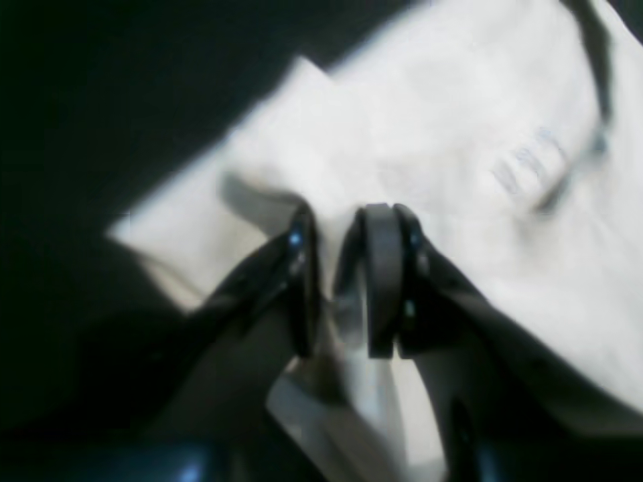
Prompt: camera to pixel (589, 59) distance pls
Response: 154 mm

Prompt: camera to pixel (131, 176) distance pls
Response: 120 mm

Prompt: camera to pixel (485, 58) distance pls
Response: 144 mm

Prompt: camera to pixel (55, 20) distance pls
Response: 115 mm

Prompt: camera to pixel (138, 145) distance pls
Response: 121 mm

